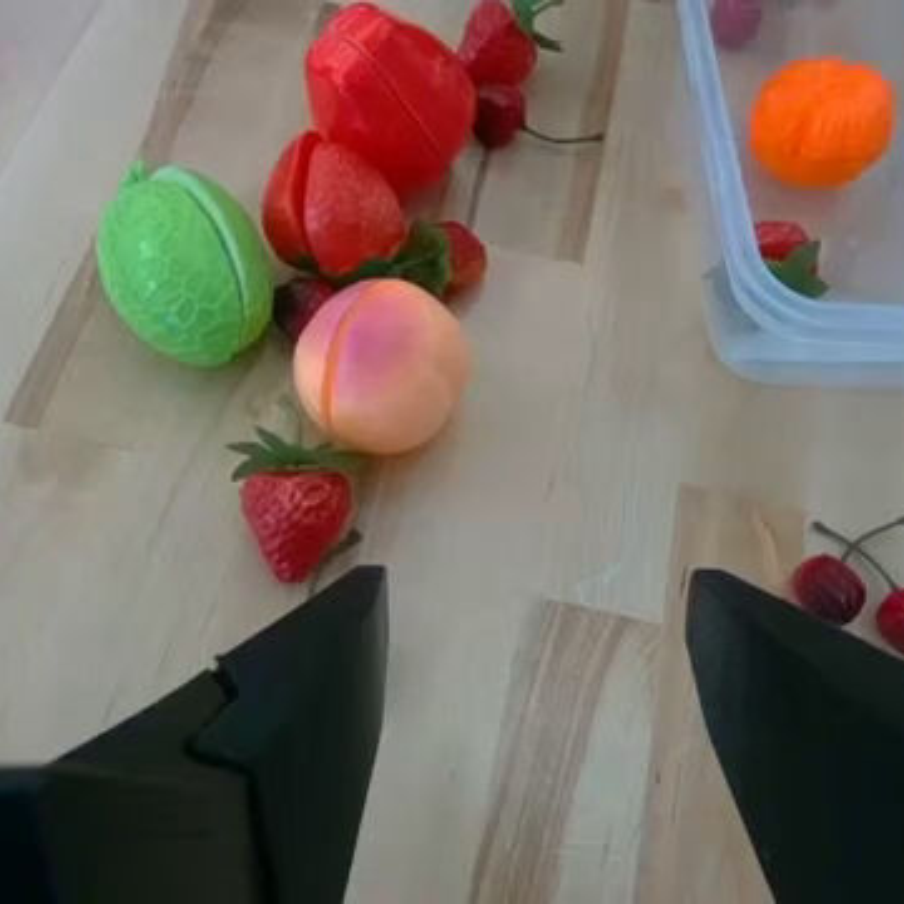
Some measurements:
If a hand at the photo's centre reaches for the green fruit at (184, 262), does it go right or left? Answer: left
If the box drawn around the orange ball at (824, 104) is expanded until it covers the strawberry at (295, 480) too, which vertical edge of the box stays where it was, the left or right one? Answer: right
A point one quarter of the way from the orange ball at (824, 104) toward the strawberry at (295, 480) lies on which side of the orange ball at (824, 104), right or left? Answer: left
Suppose a sheet of paper hides the photo's left half. Would most of the green fruit at (184, 262) be hidden? Answer: yes
Using top-left origin pixel coordinates, which of the strawberry at (295, 480) or the green fruit at (184, 262) has the maximum vertical coordinate? Answer: the strawberry
